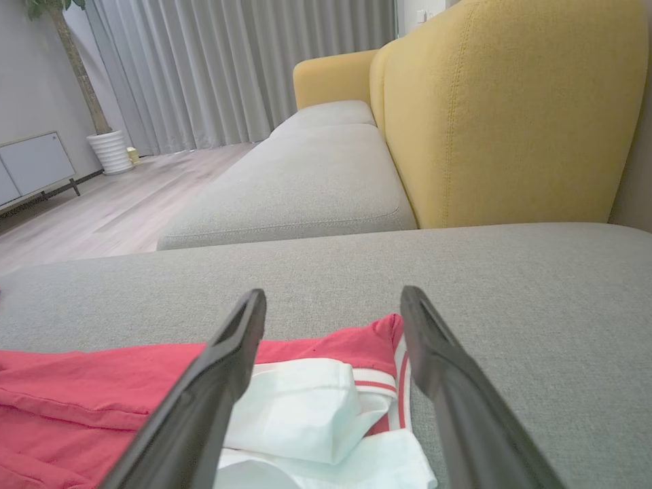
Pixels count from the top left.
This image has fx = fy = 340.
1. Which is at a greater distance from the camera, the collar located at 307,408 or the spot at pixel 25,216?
the spot at pixel 25,216
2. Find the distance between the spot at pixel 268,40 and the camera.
around 3.45 m
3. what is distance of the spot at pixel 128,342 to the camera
around 0.32 m
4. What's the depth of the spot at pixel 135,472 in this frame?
around 0.05 m
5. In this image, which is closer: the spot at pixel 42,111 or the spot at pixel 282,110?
the spot at pixel 42,111
